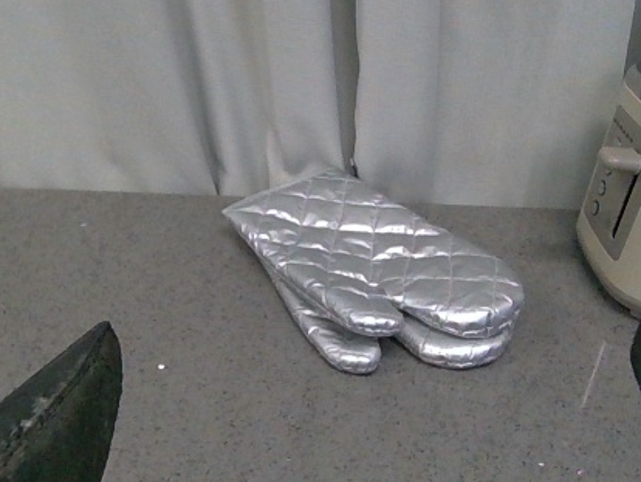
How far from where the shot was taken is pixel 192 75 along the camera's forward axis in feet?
2.056

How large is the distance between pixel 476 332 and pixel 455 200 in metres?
0.253

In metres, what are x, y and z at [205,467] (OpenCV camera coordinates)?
(-0.075, 0.147, 0.403)

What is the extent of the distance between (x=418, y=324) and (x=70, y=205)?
0.402 metres

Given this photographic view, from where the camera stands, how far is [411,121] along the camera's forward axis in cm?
62.6

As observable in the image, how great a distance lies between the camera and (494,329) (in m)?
0.475

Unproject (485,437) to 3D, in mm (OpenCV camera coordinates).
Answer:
(114, 135, 431)

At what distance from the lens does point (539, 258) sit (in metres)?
0.616

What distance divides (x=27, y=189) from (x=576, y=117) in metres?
0.595

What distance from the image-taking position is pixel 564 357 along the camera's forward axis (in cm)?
50.1

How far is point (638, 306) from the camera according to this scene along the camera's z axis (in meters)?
0.525

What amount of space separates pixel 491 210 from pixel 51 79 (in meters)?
0.489

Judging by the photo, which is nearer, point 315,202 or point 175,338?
point 175,338

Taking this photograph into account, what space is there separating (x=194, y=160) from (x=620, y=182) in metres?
0.420

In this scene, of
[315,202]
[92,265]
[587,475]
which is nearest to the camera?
[587,475]

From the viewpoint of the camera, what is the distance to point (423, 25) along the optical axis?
22.26 inches

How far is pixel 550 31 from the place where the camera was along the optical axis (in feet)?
1.877

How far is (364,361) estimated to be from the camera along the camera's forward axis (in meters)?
0.468

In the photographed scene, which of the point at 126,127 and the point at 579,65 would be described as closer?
the point at 579,65

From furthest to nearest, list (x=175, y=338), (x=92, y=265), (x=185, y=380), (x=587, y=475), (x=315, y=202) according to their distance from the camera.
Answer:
(x=315, y=202) → (x=92, y=265) → (x=175, y=338) → (x=185, y=380) → (x=587, y=475)

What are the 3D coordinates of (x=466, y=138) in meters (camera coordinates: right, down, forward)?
(0.154, -0.108, 0.650)

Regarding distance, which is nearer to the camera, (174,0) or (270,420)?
(270,420)

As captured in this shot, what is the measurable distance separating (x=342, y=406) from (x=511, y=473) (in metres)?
0.121
